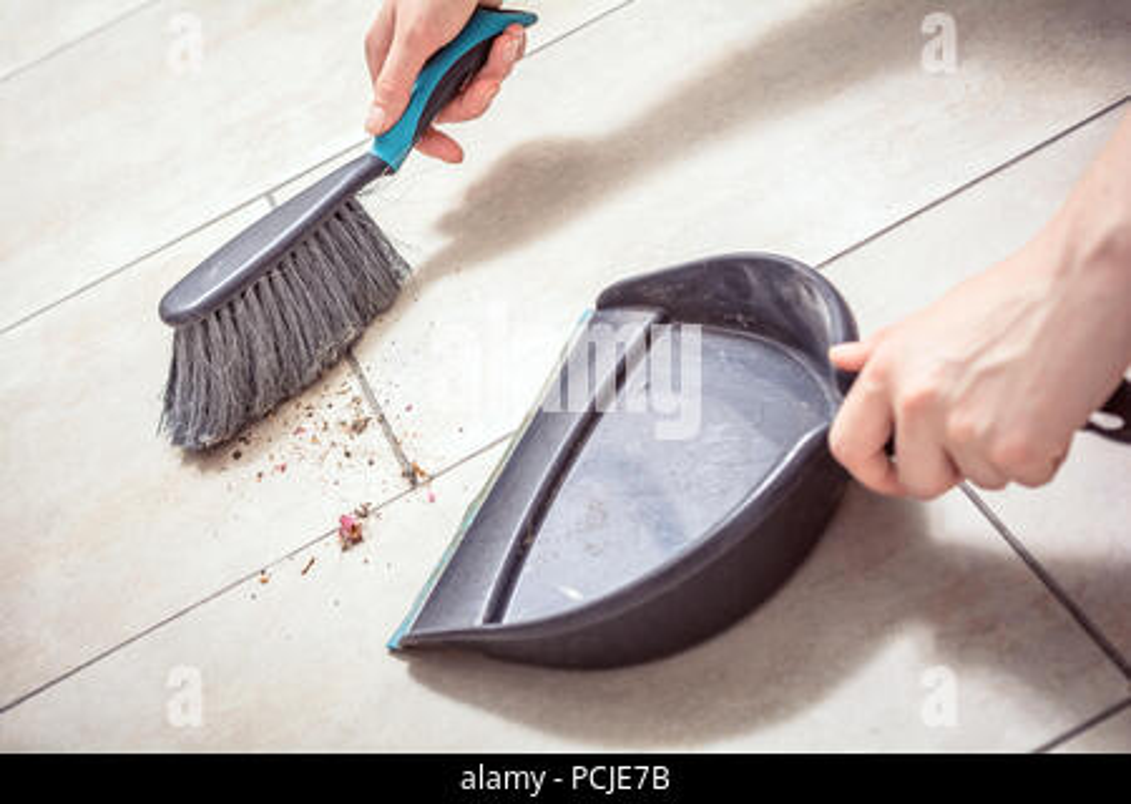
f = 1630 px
(1) how long the hand brush in real life
Answer in a sentence.
Solution: Measured end to end, the hand brush is approximately 26.0 centimetres.
